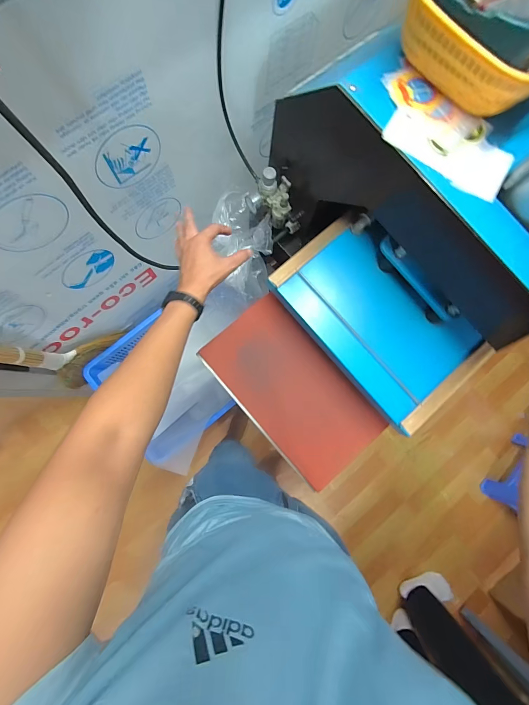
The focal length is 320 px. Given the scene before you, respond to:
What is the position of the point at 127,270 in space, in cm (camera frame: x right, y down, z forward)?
(-38.2, -22.8, 89.6)

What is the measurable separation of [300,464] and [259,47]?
802mm

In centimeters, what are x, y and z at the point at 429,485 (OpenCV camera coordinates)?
(75.8, 61.1, 147.4)

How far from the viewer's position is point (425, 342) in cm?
65.4

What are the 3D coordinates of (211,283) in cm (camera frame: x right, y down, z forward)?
(-8.6, -11.3, 52.3)

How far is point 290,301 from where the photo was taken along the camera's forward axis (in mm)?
657

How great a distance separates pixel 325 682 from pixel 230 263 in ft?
1.643

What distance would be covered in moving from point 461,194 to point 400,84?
174 millimetres

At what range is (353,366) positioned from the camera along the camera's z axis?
654 millimetres

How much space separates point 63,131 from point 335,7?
55.8cm

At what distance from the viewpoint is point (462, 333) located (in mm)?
632

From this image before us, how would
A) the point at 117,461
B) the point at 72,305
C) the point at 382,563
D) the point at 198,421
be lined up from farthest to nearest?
the point at 382,563
the point at 198,421
the point at 72,305
the point at 117,461

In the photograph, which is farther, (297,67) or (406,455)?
(406,455)

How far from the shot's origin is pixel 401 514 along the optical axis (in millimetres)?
1470

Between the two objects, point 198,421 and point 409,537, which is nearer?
point 198,421

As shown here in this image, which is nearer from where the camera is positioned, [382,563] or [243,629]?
[243,629]

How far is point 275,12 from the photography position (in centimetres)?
52.4

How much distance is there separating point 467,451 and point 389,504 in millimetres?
427

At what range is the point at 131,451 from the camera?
346 mm

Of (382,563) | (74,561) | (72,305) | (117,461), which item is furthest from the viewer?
(382,563)

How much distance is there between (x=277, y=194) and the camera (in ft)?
2.300

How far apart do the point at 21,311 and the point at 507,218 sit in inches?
37.06

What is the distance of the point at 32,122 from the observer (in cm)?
42.3
